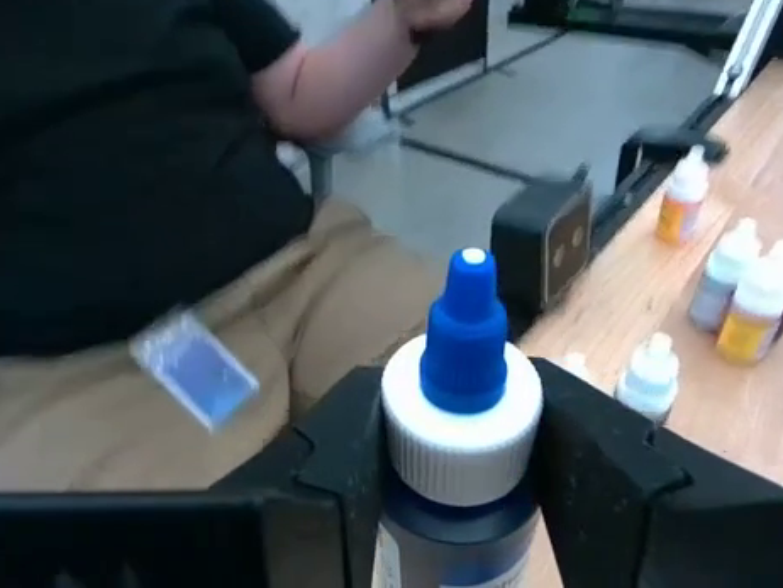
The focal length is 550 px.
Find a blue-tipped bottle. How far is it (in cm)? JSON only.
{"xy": [460, 377], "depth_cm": 8.3}
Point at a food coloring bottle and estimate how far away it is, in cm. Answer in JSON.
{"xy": [734, 255], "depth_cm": 21.8}
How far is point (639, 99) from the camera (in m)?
2.582
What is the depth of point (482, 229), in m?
1.814
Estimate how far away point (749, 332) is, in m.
0.215
